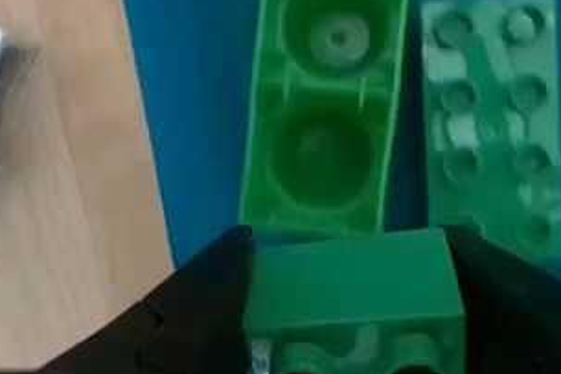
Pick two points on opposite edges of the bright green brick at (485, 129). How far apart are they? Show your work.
Actual span ≈ 3.0 cm
Opposite edges: (425, 131), (557, 127)
Span in pixels = √((557 - 425)² + (131 - 127)²) = 132 px
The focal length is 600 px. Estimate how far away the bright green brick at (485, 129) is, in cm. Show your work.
Distance from the camera = focal length × actual span / span in pixels = 600 × 3.0 / 132 = 13.6 cm
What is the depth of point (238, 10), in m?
0.132
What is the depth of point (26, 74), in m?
0.175
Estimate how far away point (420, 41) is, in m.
0.146
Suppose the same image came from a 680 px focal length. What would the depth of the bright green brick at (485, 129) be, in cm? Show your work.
Distance from the camera = focal length × actual span / span in pixels = 680 × 3.0 / 132 = 15.5 cm
